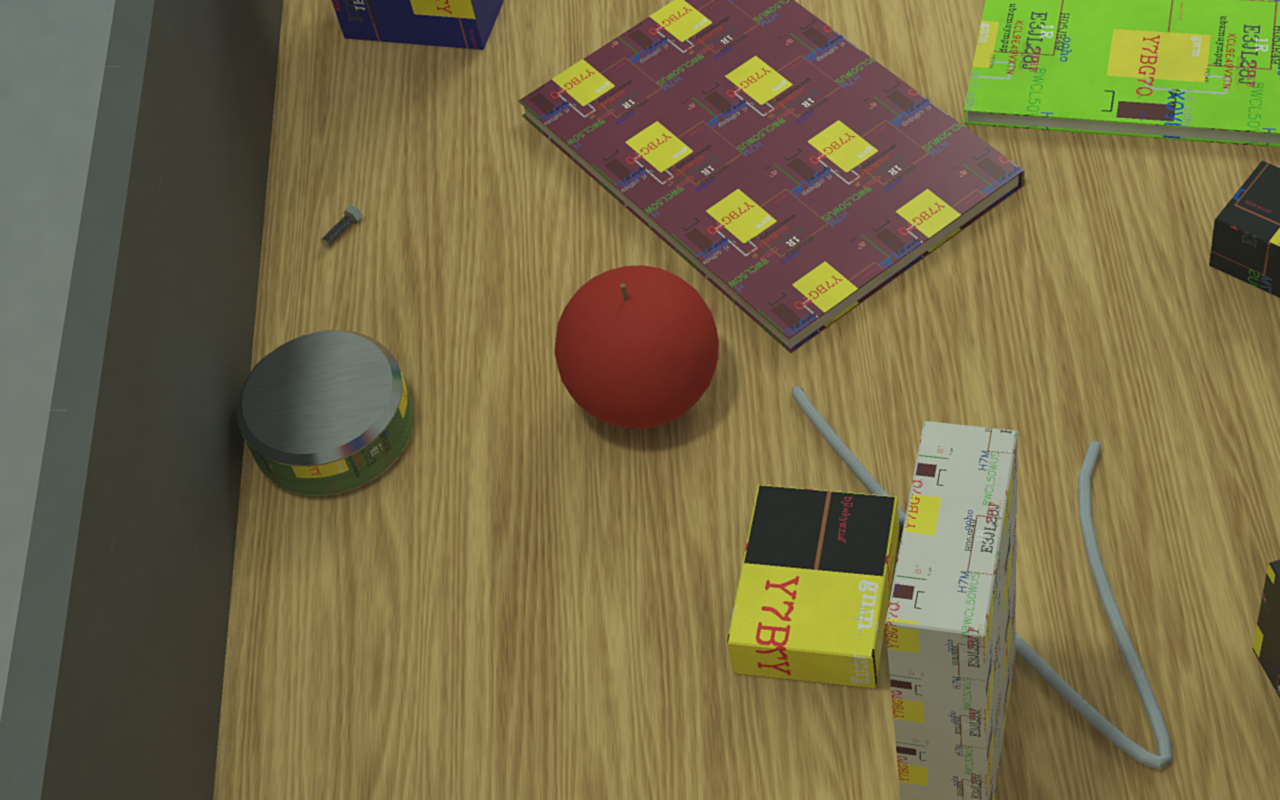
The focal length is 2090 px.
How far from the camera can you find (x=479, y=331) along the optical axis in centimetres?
110.1

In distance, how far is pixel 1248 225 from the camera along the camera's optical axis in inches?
40.39

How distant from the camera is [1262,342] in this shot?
1.028m

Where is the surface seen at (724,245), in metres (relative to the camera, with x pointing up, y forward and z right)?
(0.081, 1.097, 0.044)

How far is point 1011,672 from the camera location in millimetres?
927

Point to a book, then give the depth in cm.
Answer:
(771, 156), 113.0 cm

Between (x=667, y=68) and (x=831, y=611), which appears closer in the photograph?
(x=831, y=611)

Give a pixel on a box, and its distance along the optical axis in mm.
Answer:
(954, 613), 758 mm

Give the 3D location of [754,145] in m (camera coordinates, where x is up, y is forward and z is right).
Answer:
(0.138, 1.137, 0.062)

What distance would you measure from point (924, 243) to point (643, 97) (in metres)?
0.190

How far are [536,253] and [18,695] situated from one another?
0.432 metres

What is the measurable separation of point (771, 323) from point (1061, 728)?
0.855ft

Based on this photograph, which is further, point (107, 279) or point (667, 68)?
point (667, 68)

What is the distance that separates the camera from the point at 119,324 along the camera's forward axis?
904mm

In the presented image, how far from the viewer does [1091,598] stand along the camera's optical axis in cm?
95.6

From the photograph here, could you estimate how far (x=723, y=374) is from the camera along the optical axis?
3.484 feet

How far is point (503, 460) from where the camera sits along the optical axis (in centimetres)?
104.9

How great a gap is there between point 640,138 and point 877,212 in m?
0.144

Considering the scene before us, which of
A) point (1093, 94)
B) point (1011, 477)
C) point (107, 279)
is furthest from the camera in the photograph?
point (1093, 94)
